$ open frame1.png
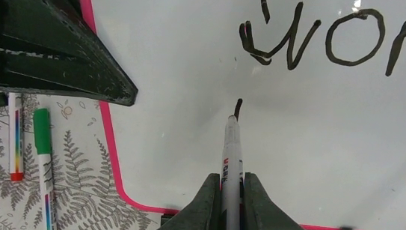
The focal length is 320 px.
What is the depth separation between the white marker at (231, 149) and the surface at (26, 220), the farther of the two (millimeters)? 145
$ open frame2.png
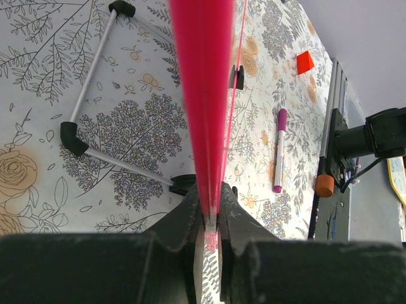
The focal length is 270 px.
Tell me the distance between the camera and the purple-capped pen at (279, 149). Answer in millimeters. 403
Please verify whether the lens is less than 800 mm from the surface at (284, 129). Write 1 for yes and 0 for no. 1
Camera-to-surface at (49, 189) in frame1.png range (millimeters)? 299
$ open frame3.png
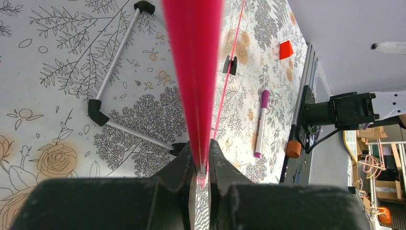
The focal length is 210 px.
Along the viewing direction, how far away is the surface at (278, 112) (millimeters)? 467
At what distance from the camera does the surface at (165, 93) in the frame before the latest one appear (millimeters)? 277
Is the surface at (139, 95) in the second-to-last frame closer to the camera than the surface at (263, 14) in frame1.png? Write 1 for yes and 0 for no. 0
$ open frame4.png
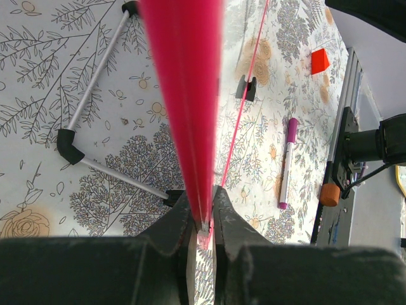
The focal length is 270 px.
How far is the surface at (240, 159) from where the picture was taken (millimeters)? 329
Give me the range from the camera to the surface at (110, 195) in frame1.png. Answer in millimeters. 303
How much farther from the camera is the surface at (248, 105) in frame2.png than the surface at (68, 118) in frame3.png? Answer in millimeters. 202
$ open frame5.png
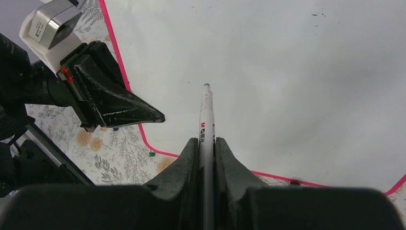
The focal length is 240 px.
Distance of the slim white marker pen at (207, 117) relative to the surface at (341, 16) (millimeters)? 152
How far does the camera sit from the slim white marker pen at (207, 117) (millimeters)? 151
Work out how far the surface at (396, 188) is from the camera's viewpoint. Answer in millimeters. 296
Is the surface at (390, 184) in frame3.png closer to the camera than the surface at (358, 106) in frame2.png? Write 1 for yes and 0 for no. 0
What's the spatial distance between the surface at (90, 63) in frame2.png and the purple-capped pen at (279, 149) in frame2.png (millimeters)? 279
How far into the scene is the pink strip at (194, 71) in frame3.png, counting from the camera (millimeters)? 54
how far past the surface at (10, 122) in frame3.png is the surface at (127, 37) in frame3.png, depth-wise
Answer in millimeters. 75
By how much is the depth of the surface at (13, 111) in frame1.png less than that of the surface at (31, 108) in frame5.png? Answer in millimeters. 284
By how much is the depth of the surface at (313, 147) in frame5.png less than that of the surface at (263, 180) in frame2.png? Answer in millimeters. 56
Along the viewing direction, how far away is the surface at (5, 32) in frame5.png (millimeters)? 608
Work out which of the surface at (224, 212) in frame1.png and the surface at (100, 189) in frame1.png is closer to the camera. surface at (224, 212) in frame1.png
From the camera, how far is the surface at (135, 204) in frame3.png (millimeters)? 33
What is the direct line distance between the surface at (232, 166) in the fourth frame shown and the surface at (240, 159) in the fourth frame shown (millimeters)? 18
